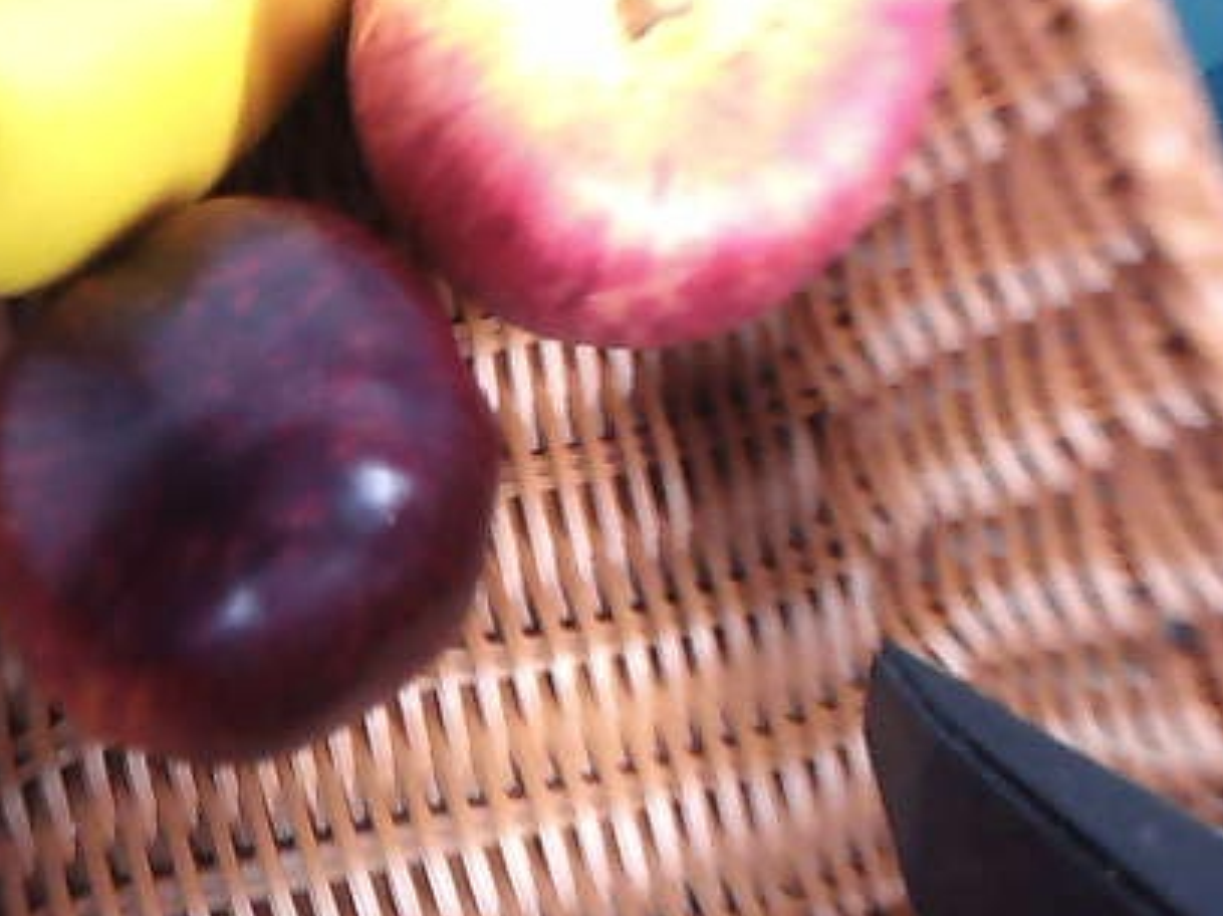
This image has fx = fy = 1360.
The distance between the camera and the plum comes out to 0.132 meters.
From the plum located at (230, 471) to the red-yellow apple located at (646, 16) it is 0.066 meters.
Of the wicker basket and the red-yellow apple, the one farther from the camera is the wicker basket.
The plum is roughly 0.056 meters across.
